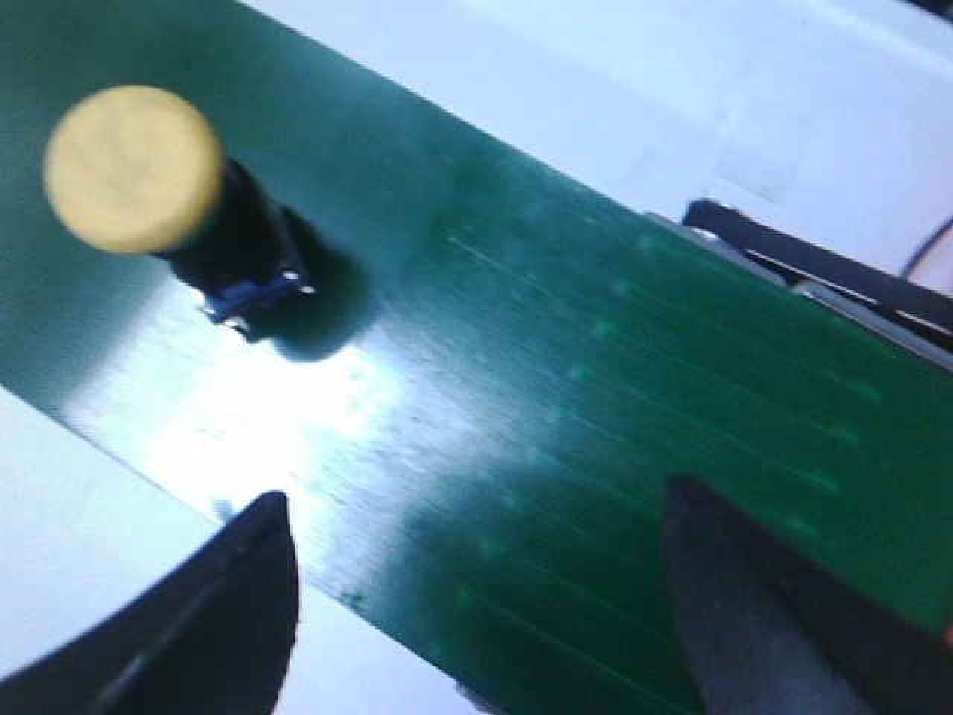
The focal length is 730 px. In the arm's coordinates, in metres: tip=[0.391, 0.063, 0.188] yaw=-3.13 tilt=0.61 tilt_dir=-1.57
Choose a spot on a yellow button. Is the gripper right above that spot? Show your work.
Yellow button: at (134, 164)
Spot straight below the gripper: (488, 535)
Offset right in the image ≈ -0.072 m
Offset up in the image ≈ 0.078 m
Image right, in the arm's axes = (cos(yaw), sin(yaw)) = (cos(-3.13), sin(-3.13)) = (-1.000, -0.012)
Image up, in the arm's axes = (-sin(yaw), cos(yaw)) = (0.012, -1.000)
Move = offset right × image right + offset up × image up = -0.072 × (-1.000, -0.012) + 0.078 × (0.012, -1.000) = (0.073, -0.077) m
Goal = tip + move = (0.391, 0.063) + (0.073, -0.077) = (0.464, -0.014) m
Length of the move = √(0.073² + (-0.077)²) = 0.106 m
Lined up (within 0.02 m)? 0.106 ≥ 0.02, so no
